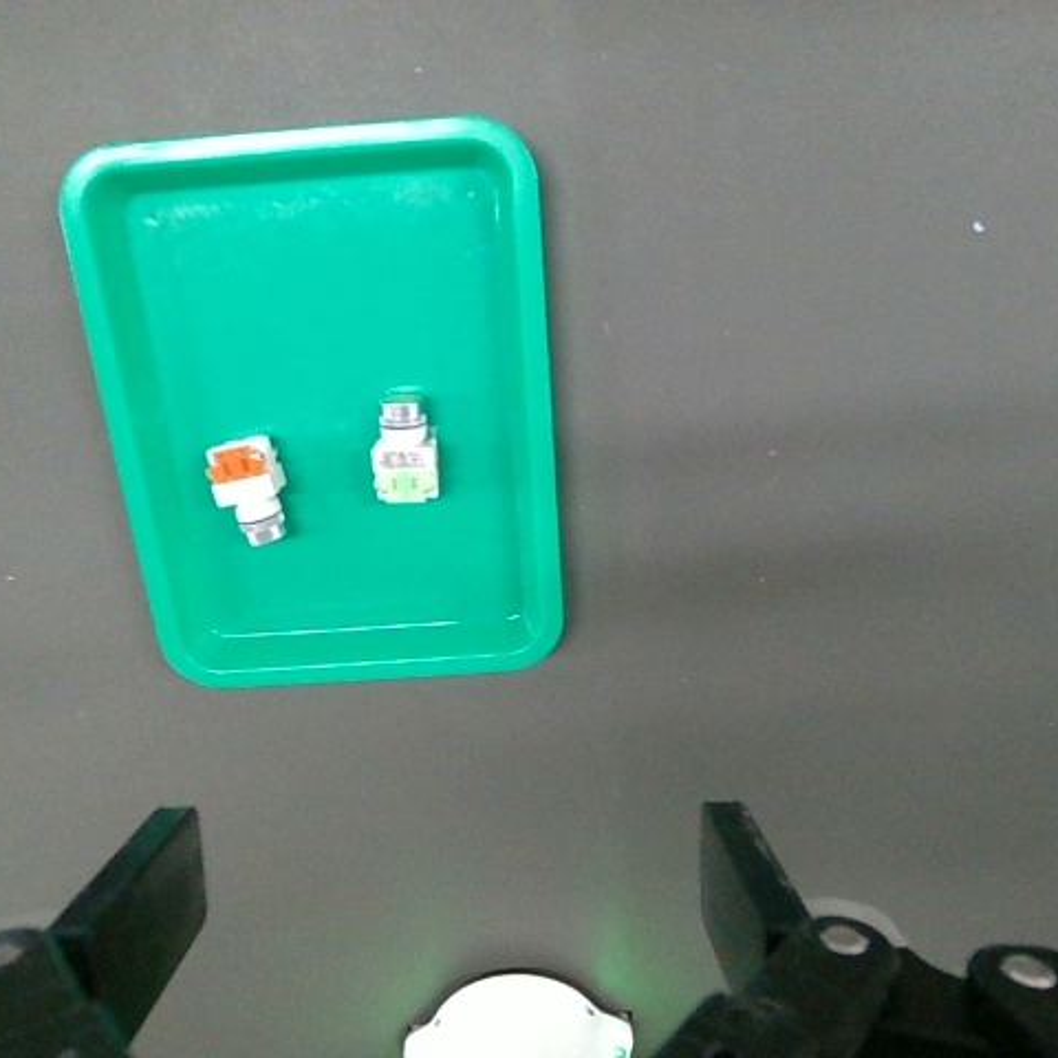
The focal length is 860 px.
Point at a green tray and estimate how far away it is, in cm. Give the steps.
Position in the image: (270, 276)
Edges: (294, 132), (338, 679)
Size in pixels = √((338 − 294)² + (679 − 132)²) = 549 px
Actual size ≈ 33.0 cm
Distance from the camera = focal length × actual size / size in pixels = 860 × 33.0 / 549 = 51.7 cm
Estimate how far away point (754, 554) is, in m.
0.564
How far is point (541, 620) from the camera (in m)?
0.549
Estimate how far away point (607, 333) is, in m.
0.516
